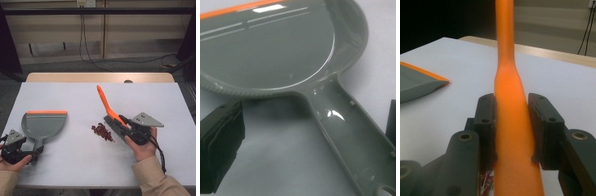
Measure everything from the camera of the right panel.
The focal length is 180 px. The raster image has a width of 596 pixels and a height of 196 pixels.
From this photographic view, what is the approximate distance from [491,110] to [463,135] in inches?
0.82

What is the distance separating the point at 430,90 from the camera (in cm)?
30.7

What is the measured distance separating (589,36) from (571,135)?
144.4 cm

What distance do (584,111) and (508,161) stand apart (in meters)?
0.207

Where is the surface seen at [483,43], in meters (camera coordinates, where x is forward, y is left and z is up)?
(0.554, 0.045, 0.170)

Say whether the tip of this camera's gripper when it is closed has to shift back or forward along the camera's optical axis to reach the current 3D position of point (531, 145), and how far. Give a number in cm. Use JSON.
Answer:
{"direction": "back", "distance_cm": 3.0}

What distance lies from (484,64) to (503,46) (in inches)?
10.85

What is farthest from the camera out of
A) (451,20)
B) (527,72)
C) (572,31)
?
(572,31)

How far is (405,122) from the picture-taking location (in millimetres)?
254

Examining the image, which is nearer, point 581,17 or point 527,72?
point 527,72

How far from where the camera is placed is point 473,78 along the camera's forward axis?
1.132 feet

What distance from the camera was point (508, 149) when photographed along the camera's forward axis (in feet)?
0.270

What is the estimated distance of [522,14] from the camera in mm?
1440

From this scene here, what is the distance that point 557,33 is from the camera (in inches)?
54.34

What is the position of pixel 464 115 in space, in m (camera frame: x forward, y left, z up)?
(0.258, 0.049, -0.026)

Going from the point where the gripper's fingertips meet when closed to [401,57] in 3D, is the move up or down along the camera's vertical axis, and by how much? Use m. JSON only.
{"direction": "up", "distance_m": 0.112}

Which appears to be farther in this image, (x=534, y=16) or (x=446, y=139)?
(x=534, y=16)

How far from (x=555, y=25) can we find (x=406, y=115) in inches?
53.73

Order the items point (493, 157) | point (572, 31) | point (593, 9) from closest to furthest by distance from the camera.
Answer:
point (493, 157) → point (593, 9) → point (572, 31)

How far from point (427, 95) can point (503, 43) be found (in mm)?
226

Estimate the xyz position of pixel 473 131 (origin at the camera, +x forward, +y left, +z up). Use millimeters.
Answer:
(74, 10, -14)

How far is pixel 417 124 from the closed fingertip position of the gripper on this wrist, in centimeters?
18.4

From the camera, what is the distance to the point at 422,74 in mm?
356

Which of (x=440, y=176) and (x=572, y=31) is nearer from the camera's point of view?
(x=440, y=176)

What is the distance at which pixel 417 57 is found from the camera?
17.78 inches

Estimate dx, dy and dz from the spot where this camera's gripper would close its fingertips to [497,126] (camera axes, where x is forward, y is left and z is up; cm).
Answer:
(-2.1, 0.7, -0.8)

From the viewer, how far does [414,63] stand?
42.4 cm
